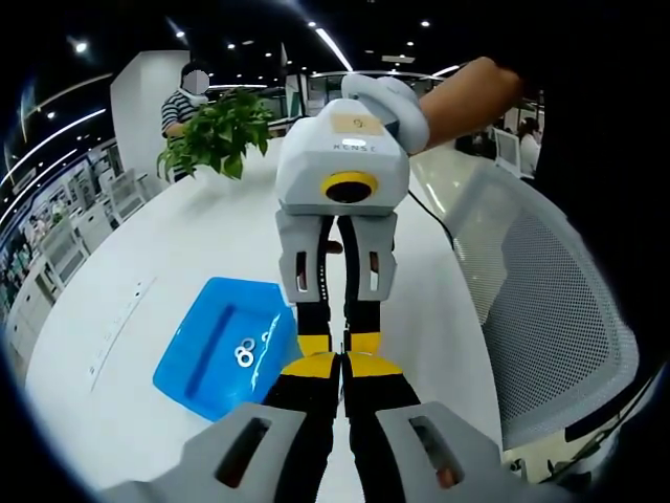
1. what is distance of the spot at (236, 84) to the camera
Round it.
Approximately 3.52 m
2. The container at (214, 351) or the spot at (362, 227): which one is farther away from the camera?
The container at (214, 351)
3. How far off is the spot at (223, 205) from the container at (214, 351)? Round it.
Approximately 0.47 m
